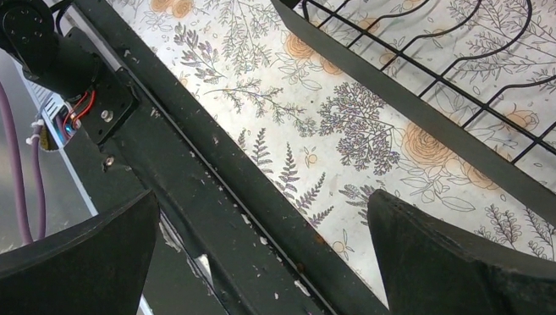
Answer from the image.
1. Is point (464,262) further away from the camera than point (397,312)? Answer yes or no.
No.
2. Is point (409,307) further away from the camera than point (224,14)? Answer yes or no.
No.
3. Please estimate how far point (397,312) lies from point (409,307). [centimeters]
1.1 cm.
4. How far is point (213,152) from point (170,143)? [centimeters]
5.1 cm.
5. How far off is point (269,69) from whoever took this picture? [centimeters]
34.7 cm.
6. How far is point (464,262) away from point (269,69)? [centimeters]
29.2 cm.
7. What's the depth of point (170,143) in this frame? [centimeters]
36.9 cm.
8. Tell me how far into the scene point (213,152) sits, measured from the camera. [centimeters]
35.2 cm.
